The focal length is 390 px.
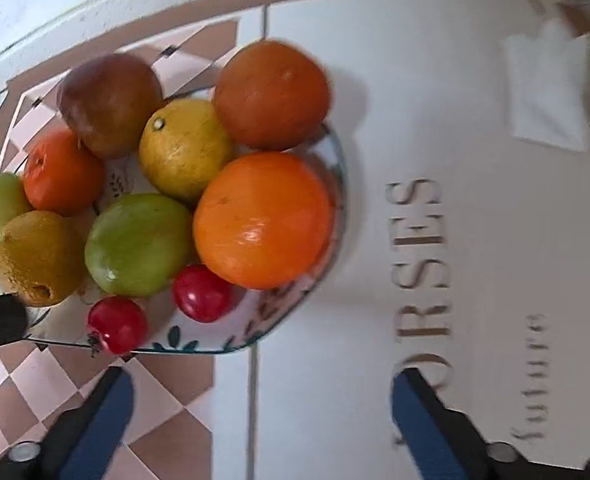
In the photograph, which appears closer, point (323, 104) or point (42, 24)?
point (323, 104)

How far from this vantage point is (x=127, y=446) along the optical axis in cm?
20.0

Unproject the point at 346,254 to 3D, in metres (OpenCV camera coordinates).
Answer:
(0.028, 0.008, 0.208)

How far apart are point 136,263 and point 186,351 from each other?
0.164 feet

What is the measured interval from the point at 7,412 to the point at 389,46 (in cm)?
40.5

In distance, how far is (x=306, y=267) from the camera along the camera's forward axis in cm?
17.1

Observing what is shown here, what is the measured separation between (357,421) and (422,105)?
188 millimetres

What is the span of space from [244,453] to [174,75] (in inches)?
10.82

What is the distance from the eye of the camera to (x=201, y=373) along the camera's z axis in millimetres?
205

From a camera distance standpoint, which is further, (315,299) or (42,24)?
(42,24)

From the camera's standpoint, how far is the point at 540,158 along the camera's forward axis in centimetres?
19.8

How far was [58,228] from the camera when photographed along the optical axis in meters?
0.200

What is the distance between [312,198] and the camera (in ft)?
0.541

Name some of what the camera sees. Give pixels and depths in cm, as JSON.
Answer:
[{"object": "tabletop", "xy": [327, 470], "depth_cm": 17.5}]

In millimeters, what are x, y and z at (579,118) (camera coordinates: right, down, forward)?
(179, -78, 186)

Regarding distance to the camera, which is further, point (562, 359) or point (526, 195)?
point (526, 195)

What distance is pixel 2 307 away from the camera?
0.388 ft

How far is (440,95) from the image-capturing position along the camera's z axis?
8.84 inches
